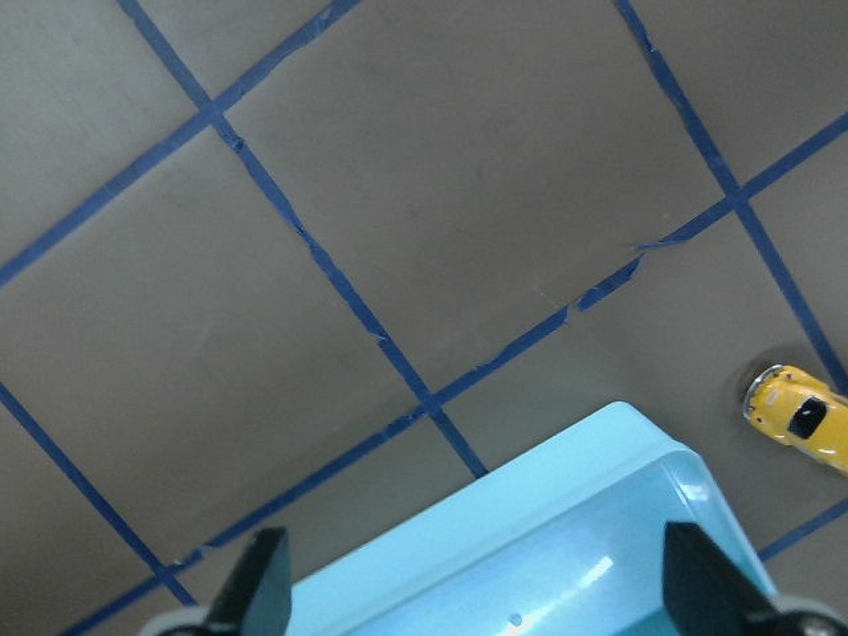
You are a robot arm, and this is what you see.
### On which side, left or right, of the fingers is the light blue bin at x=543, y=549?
right

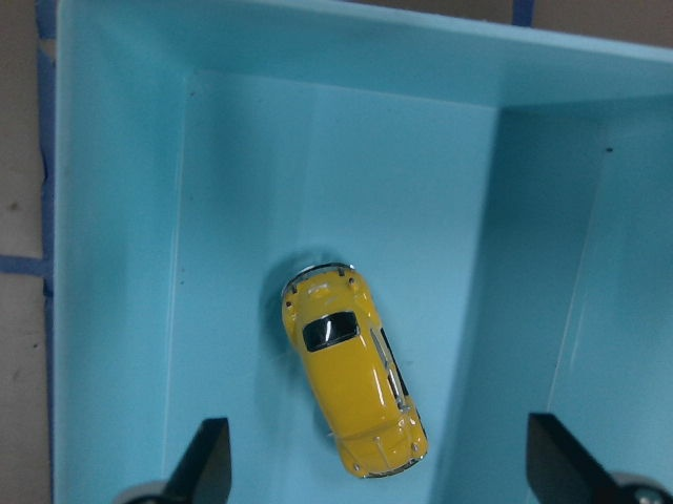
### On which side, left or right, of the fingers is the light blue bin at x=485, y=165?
right

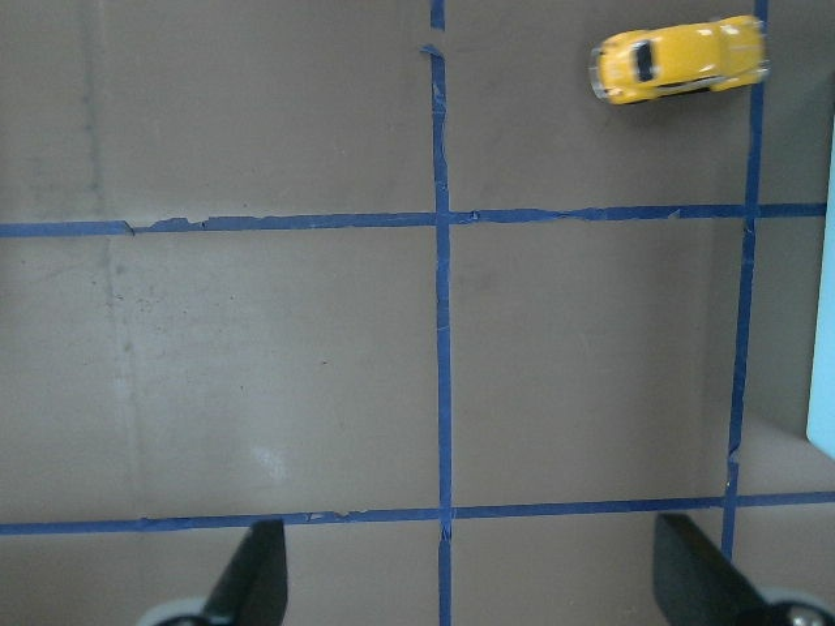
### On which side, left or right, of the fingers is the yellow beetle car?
right

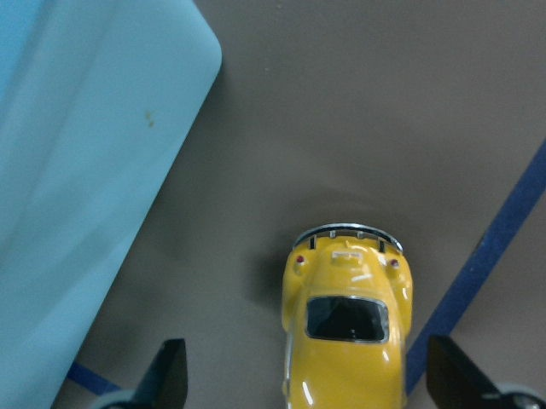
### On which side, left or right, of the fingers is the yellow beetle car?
right

